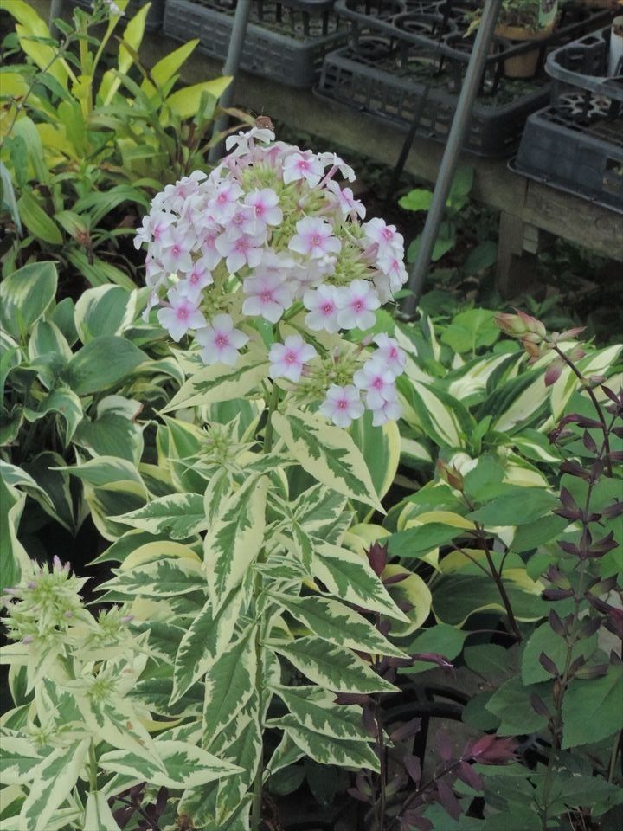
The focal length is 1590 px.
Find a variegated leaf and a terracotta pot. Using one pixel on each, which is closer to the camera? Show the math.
Variegated leaf: at (174, 763), depth ≈ 108.8 cm
Terracotta pot: at (526, 58), depth ≈ 212.3 cm
Comparison: 108.8 < 212.3
Answer: variegated leaf
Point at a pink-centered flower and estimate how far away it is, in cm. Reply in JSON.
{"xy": [180, 315], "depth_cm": 101.4}
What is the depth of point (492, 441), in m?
1.599
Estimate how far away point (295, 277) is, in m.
1.016
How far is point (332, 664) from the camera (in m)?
1.185
